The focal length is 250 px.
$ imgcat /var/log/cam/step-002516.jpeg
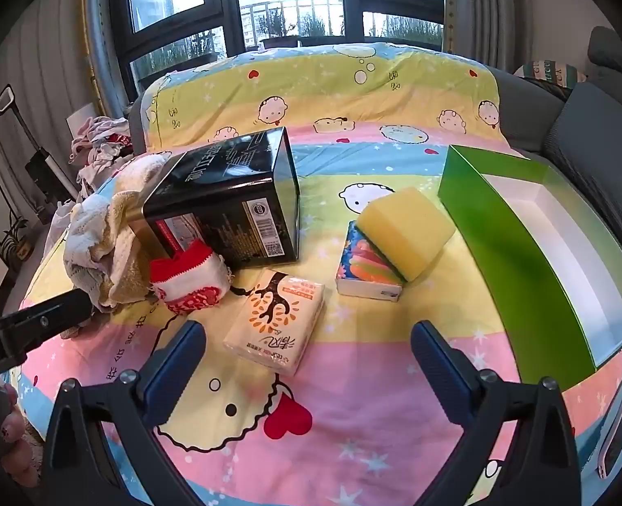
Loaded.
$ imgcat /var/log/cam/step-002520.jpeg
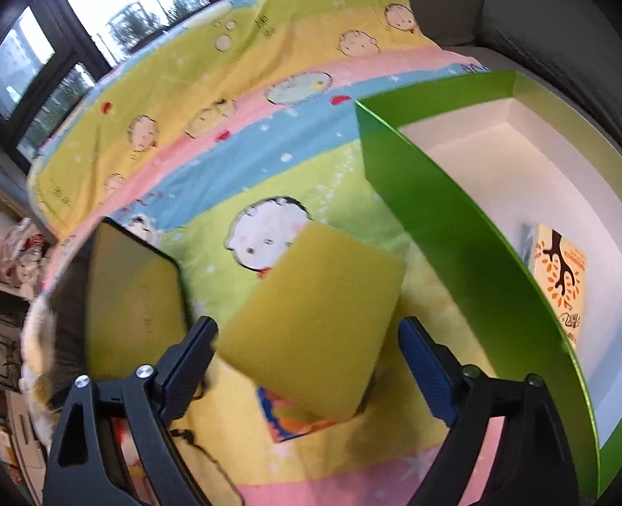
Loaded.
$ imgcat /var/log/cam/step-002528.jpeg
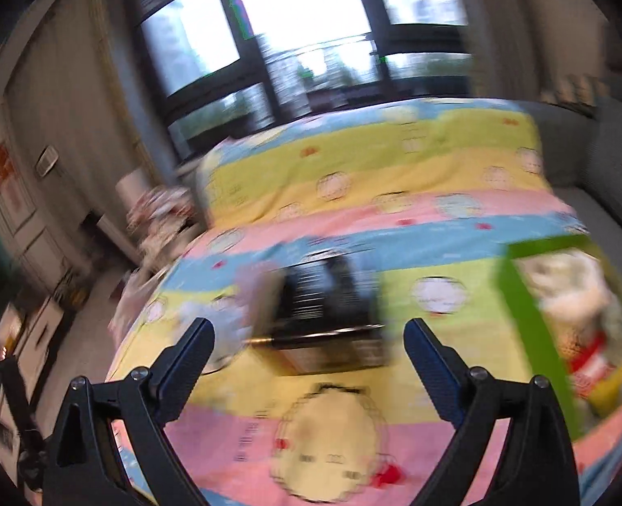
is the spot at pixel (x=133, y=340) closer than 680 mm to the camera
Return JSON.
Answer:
{"answer": true}
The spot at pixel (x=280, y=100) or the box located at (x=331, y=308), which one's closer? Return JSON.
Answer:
{"answer": "box located at (x=331, y=308)"}
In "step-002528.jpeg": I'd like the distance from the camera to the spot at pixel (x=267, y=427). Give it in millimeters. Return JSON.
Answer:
{"answer_mm": 244}
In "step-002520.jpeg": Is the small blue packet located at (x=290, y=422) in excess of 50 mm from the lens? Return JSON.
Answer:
{"answer": true}
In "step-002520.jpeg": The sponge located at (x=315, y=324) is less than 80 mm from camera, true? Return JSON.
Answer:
{"answer": false}
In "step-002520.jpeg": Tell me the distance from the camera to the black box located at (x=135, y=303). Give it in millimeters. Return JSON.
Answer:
{"answer_mm": 130}
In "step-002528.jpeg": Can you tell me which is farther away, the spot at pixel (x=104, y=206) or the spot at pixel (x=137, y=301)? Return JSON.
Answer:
{"answer": "spot at pixel (x=104, y=206)"}
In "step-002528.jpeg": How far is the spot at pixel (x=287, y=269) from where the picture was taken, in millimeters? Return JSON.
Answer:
{"answer_mm": 329}
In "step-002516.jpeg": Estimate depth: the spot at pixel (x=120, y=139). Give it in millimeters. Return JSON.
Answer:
{"answer_mm": 552}
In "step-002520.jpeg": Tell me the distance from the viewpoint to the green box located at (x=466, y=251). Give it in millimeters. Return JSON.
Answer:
{"answer_mm": 98}
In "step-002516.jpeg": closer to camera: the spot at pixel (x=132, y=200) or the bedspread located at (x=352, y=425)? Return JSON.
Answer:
{"answer": "bedspread located at (x=352, y=425)"}
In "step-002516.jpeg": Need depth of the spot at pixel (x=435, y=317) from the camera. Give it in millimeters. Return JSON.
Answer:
{"answer_mm": 178}
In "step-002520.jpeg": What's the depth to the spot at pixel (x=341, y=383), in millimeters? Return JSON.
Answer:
{"answer_mm": 91}
